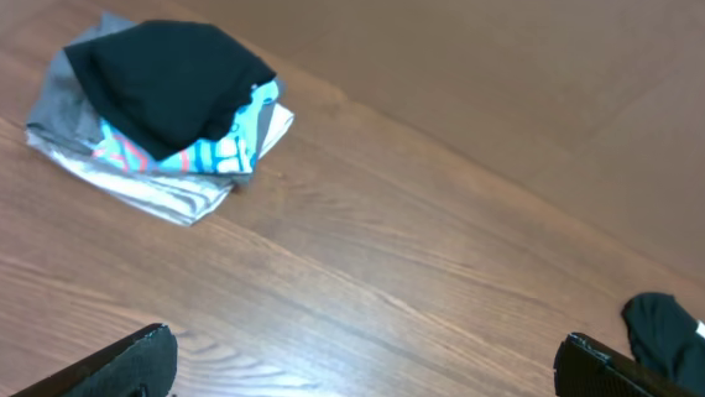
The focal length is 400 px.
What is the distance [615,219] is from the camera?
0.857 meters

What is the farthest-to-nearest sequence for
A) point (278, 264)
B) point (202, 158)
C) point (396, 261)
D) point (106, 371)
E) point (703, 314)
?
1. point (703, 314)
2. point (396, 261)
3. point (278, 264)
4. point (202, 158)
5. point (106, 371)

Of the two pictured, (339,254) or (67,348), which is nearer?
(67,348)

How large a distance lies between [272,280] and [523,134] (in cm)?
53.8

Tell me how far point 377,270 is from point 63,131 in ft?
1.541

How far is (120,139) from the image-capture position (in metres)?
0.531

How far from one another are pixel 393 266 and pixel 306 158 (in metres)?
0.241

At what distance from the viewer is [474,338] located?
2.122ft

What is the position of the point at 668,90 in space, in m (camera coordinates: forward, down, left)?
(0.606, -0.169, -0.496)

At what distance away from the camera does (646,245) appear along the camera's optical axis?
35.09 inches

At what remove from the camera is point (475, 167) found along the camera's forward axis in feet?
2.802

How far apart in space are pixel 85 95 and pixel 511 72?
2.102ft

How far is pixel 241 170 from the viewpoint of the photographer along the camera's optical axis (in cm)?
57.6

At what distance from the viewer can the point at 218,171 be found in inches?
22.33

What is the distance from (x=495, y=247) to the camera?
760 mm

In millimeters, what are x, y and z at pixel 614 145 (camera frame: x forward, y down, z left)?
(714, -98, -480)

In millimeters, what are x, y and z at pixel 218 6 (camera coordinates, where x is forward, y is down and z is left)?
(765, -359, 250)

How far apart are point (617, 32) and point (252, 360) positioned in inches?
26.98

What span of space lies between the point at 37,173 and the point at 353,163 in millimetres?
465

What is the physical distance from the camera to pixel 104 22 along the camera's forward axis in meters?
0.626

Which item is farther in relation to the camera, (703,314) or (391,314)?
(703,314)

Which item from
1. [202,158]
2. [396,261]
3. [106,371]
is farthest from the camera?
[396,261]
